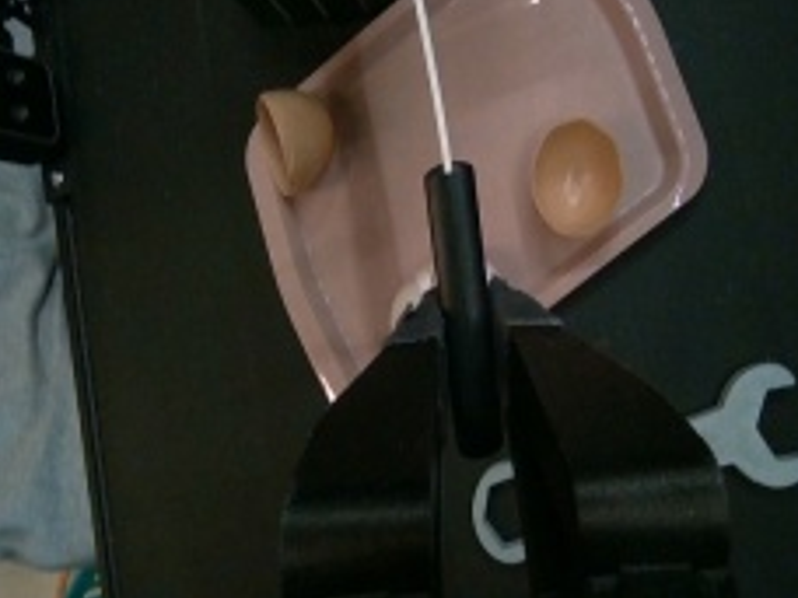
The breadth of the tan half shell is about 0.04 m.
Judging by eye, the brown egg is 0.26 m from the camera.
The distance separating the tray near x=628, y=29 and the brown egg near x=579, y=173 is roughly 0.07 m.
